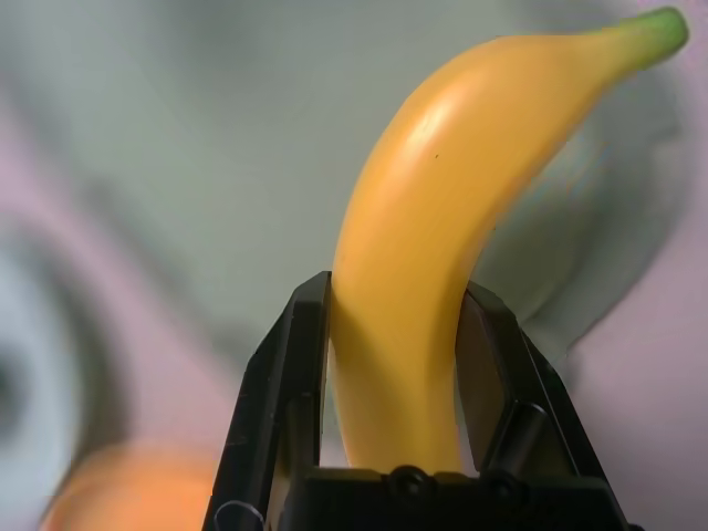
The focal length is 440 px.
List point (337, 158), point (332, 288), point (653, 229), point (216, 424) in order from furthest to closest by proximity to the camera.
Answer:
point (216, 424) → point (337, 158) → point (653, 229) → point (332, 288)

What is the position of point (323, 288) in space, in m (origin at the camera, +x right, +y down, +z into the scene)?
(-0.008, 0.005, 0.117)

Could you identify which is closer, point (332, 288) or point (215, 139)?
point (332, 288)

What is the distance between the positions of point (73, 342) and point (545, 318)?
234 mm

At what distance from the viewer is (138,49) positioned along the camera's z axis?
0.195 m

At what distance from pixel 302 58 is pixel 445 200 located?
0.350 ft

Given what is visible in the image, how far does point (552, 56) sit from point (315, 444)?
0.303 ft

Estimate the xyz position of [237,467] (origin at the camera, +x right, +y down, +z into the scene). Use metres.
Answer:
(-0.019, 0.033, 0.072)

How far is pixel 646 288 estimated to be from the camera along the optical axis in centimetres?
14.6

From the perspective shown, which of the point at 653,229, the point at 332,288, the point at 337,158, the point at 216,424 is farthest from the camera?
the point at 216,424

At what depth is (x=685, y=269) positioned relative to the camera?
141 mm

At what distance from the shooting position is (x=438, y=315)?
0.109m

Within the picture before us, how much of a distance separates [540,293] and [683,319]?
1.74 inches

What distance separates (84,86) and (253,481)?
0.710 feet

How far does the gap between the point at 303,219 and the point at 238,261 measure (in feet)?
0.120

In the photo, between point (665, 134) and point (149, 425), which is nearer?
point (665, 134)

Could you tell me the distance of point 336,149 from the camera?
17.1 cm

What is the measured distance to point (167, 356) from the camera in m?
0.213

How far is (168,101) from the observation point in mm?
194

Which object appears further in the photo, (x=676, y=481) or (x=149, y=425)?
(x=149, y=425)

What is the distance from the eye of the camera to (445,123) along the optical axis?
96mm

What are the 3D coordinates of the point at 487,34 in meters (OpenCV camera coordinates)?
(0.046, -0.081, 0.149)

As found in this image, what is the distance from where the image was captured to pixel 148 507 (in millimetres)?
226
